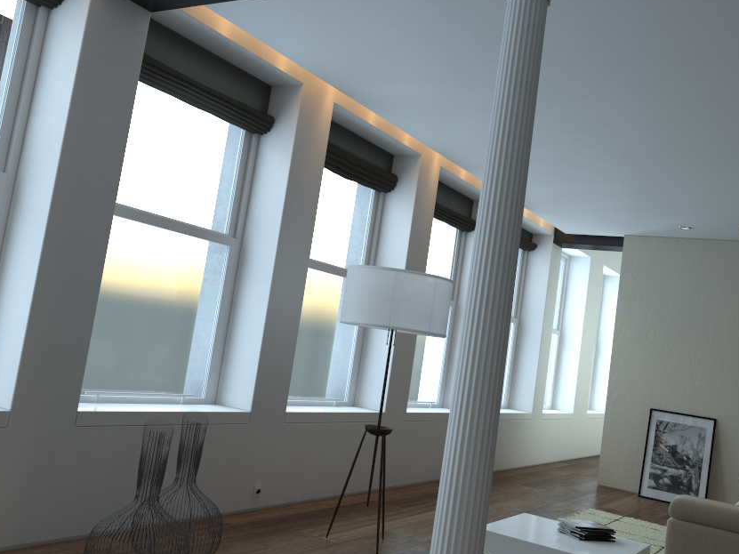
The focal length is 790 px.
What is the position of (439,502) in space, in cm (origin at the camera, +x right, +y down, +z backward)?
(24, 78, -276)

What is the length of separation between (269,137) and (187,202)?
84cm

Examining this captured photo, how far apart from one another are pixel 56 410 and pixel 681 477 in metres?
7.07

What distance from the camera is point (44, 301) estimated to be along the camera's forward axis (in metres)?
3.94

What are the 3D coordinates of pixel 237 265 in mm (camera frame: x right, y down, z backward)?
(-944, -83, -5640)

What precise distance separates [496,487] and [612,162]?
3.54 meters

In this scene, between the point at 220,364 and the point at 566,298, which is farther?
the point at 566,298

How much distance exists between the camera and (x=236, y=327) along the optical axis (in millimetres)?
5562

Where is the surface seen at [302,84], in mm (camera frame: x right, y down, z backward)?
(-476, -1370, -5577)

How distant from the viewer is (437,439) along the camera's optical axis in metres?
7.86

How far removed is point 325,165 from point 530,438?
539 cm

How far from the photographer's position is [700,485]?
8.67 meters

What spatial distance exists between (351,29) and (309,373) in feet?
9.96

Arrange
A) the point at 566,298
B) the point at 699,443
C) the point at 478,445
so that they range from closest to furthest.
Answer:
the point at 478,445, the point at 699,443, the point at 566,298

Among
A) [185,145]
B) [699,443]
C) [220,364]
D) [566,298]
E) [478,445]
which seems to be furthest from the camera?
[566,298]

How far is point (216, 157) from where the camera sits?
5.42 metres

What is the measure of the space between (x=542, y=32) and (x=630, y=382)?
7.20 metres

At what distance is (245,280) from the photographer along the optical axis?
558cm

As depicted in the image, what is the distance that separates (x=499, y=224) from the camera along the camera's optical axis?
2.79 metres

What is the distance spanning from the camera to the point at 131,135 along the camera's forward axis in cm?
477

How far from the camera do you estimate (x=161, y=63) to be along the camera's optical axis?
15.4 feet

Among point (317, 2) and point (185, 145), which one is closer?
point (317, 2)
